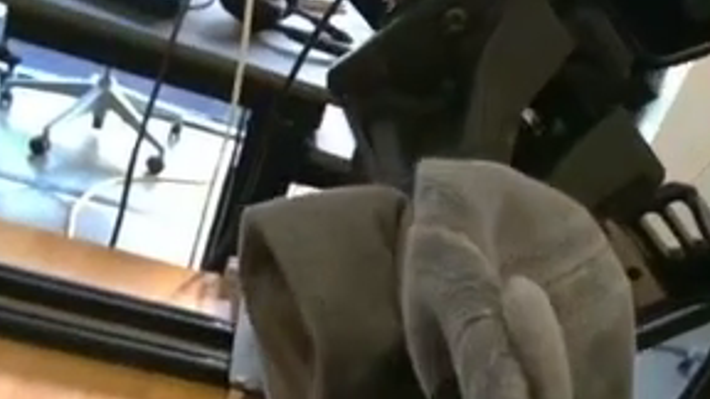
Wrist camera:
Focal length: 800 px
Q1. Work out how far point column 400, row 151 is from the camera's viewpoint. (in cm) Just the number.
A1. 21.3

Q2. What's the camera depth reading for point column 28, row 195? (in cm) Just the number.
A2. 272.7

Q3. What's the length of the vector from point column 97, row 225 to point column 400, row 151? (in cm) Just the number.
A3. 262.5

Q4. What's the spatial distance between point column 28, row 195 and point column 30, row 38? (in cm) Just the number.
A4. 185.5

